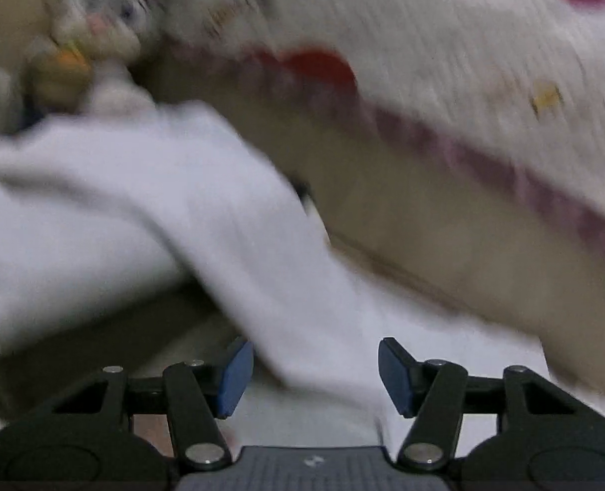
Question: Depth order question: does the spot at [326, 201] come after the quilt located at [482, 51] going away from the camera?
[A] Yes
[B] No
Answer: A

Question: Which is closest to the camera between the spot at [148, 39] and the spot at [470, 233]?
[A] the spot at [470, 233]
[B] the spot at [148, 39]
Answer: A

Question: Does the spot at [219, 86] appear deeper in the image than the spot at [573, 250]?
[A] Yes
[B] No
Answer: A

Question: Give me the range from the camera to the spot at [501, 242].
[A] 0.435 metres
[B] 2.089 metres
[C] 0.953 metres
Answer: A

